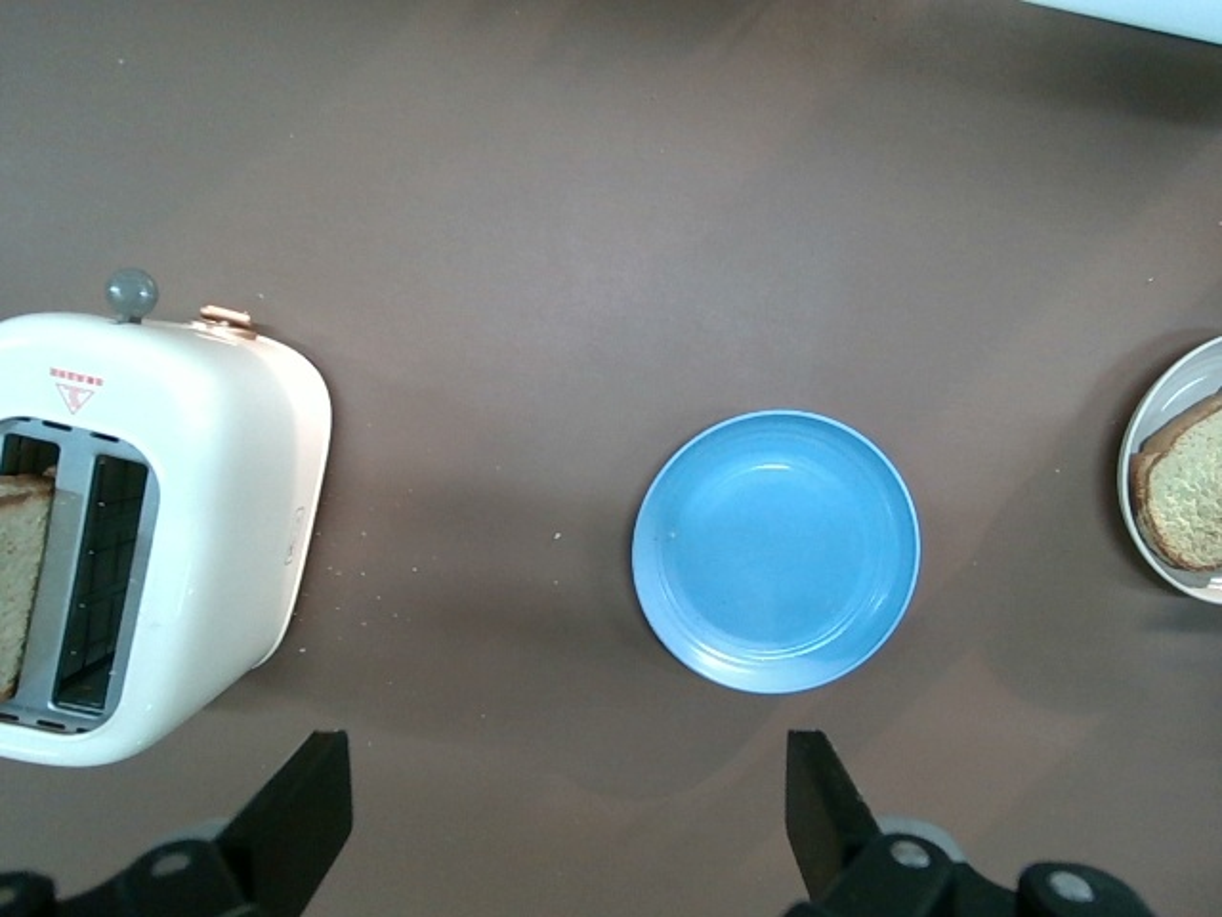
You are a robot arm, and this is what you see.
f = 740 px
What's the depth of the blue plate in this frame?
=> It's 529 millimetres away.
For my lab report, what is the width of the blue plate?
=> I'd say 201 millimetres.
